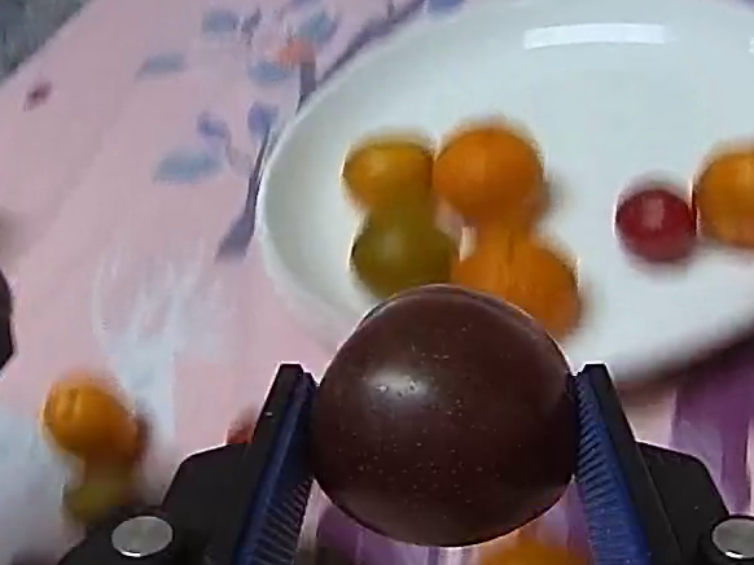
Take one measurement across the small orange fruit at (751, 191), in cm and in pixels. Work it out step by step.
Actual span ≈ 3.6 cm
Edge pixels: (751, 145), (751, 248)
Span in pixels = 248 - 145 = 103 px
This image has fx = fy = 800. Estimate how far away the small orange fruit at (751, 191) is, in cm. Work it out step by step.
Depth = focal length × actual span / span in pixels = 800 × 3.6 / 103 = 28.0 cm
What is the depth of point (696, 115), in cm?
35.3
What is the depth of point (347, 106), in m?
0.40
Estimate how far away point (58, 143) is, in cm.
48.9
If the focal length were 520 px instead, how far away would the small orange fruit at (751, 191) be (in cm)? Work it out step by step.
Depth = focal length × actual span / span in pixels = 520 × 3.6 / 103 = 18.2 cm
